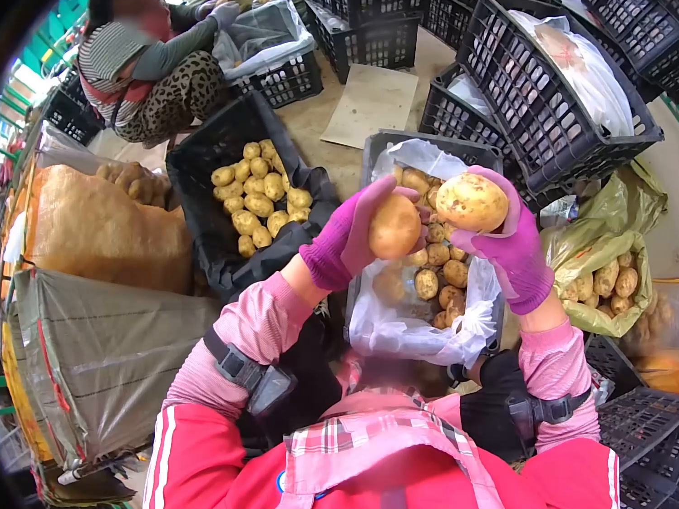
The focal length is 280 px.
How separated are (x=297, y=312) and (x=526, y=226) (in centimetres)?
26.3

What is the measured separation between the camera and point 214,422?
0.764 feet

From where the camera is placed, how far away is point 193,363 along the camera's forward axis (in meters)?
0.271

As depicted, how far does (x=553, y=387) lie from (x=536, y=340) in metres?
0.067

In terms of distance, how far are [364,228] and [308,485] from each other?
0.856ft

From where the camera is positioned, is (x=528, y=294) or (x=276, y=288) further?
(x=276, y=288)

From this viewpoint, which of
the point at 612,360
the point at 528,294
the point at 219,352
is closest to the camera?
the point at 528,294

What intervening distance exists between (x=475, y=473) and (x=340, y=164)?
908 millimetres

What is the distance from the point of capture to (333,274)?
30.5 cm

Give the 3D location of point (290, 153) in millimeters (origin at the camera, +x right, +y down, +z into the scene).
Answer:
(-122, -243, 635)

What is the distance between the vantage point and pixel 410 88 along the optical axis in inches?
35.88

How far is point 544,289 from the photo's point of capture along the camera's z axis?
0.722 ft

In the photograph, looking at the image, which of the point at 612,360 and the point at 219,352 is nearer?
the point at 219,352

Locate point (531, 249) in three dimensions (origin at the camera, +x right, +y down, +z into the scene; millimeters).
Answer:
(186, -8, 225)

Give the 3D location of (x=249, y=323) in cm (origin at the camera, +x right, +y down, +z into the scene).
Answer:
(-10.1, 7.3, 28.8)

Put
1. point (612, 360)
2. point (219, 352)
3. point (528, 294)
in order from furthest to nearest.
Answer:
point (612, 360) → point (219, 352) → point (528, 294)

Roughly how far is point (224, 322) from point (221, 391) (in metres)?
0.079

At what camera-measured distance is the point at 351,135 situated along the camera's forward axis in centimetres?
92.5

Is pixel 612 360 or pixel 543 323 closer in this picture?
pixel 543 323

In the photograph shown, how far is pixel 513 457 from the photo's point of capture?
1.008 feet

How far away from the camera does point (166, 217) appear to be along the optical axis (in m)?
0.702

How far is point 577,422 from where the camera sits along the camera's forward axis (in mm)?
192

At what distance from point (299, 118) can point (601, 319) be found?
3.741 feet
